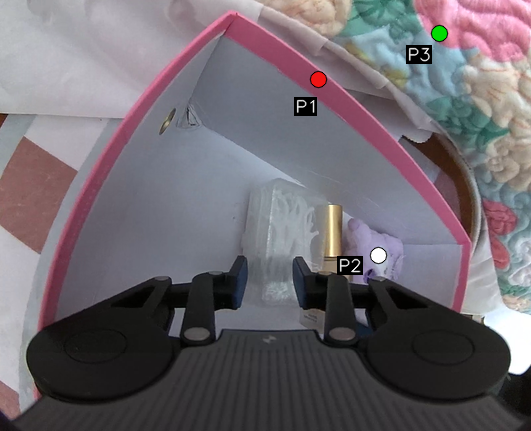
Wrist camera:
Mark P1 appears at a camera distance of one hundred seven millimetres.
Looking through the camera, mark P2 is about two hundred five millimetres away.
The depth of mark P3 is eighty-seven millimetres.
